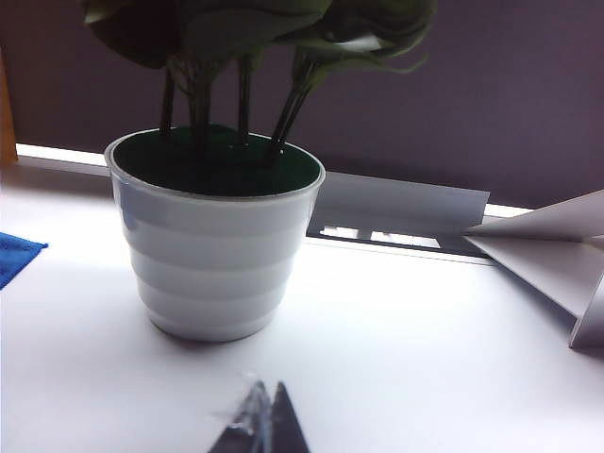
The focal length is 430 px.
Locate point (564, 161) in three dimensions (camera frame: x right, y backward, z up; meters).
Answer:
(0.361, -0.610, 0.093)

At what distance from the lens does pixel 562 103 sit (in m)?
0.576

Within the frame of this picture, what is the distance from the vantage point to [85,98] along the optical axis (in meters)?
0.592

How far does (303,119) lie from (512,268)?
323mm

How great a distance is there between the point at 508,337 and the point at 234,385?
25.3 centimetres

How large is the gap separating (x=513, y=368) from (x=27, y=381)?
0.364 meters

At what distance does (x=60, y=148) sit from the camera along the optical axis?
62.2cm

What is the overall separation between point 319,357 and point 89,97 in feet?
1.603

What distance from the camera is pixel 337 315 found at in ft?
1.278

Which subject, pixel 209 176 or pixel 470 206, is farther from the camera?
pixel 470 206

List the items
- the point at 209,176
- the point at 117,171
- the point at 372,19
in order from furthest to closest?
the point at 209,176, the point at 117,171, the point at 372,19

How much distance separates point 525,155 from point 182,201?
0.518m

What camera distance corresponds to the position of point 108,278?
0.395 m

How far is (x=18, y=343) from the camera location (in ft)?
1.024

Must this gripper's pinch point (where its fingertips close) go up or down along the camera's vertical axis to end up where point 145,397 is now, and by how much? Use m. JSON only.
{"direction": "down", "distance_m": 0.074}

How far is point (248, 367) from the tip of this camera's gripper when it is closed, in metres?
0.238

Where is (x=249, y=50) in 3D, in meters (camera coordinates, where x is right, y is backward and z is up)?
(-0.034, -0.240, 0.099)

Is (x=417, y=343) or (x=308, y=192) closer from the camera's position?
(x=308, y=192)

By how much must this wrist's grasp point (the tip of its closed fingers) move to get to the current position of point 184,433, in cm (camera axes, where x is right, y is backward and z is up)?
(-6.8, -17.0, -8.9)

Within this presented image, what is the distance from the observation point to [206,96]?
0.285 m

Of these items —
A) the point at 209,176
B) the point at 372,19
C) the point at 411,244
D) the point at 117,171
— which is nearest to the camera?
the point at 372,19

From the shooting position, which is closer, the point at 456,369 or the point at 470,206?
the point at 456,369

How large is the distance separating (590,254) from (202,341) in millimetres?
513

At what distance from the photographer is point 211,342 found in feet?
1.109

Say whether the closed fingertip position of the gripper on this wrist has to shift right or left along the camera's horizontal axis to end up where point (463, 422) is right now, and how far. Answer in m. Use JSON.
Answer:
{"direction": "right", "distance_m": 0.117}

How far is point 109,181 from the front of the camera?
0.591 m

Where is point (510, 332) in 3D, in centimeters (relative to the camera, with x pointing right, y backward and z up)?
(18.7, -40.3, -9.8)
